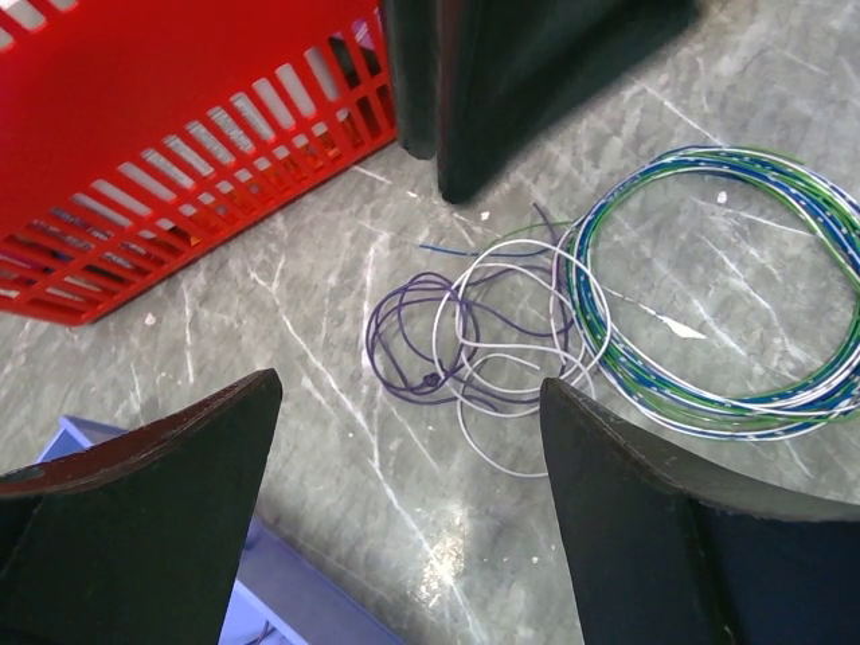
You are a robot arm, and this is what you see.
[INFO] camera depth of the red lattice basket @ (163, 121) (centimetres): 27.8
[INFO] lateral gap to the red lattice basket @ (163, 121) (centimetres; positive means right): -13.8
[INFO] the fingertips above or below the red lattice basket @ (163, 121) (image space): below
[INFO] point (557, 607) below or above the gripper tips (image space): below
